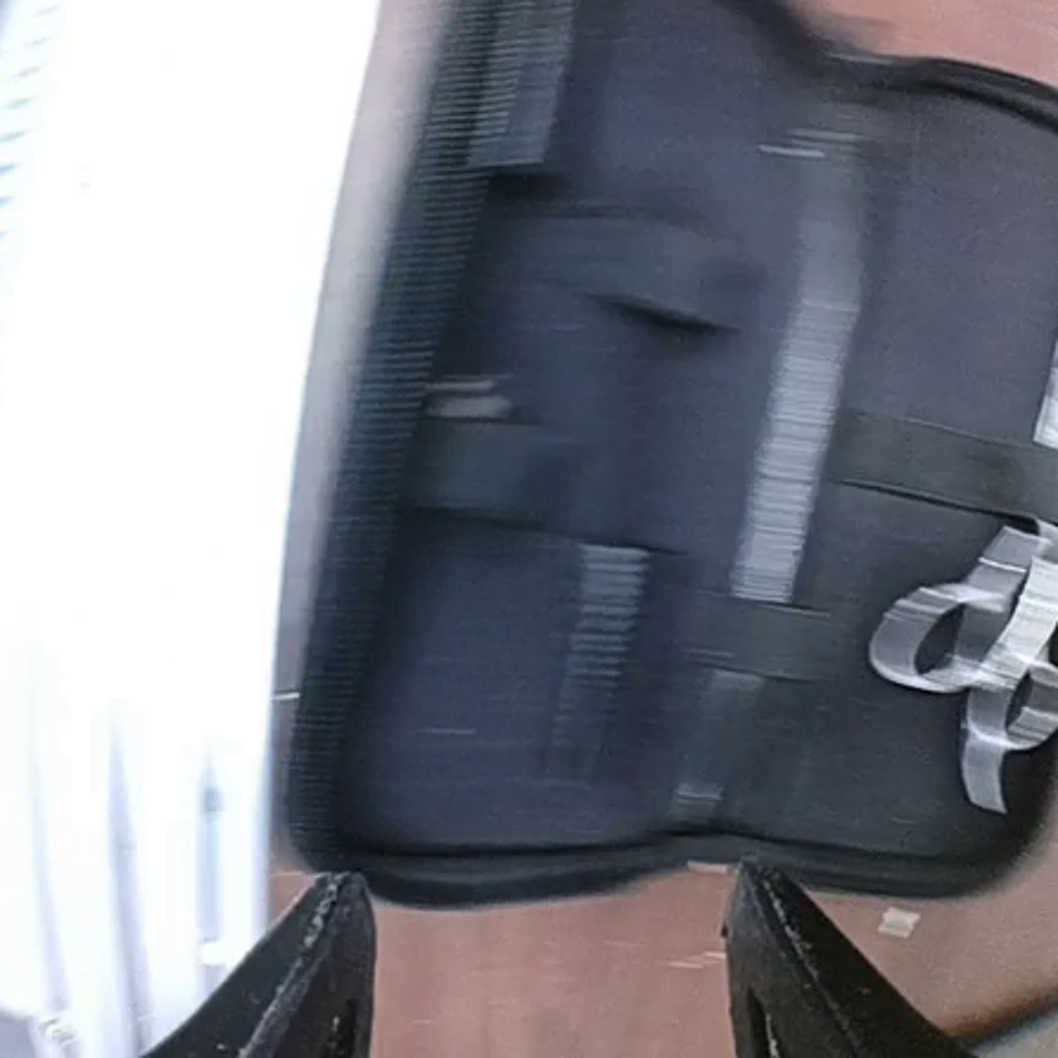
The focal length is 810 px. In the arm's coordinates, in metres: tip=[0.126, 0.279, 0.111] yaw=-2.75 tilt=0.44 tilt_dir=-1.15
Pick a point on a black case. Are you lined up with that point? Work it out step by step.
Black case: pixel (724, 309)
Going straight down, the gripper lands at: (555, 753)
Error right in the picture ≈ 0.039 m
Error up in the picture ≈ 0.094 m
Picture right, in the arm's axes = (cos(yaw), sin(yaw)) = (cos(-2.75), sin(-2.75)) = (-0.924, -0.382)
Picture up, in the arm's axes = (-sin(yaw), cos(yaw)) = (0.382, -0.924)
Move = error right × picture right + error up × picture up = 0.039 × (-0.924, -0.382) + 0.094 × (0.382, -0.924) = (0.000, -0.102) m
New position = tip + move = (0.126, 0.279) + (0.000, -0.102) = (0.126, 0.177) m
Distance to move = √(0.000² + (-0.102)²) = 0.102 m
Lined up (within 0.02 m)? 0.102 ≥ 0.02, so no
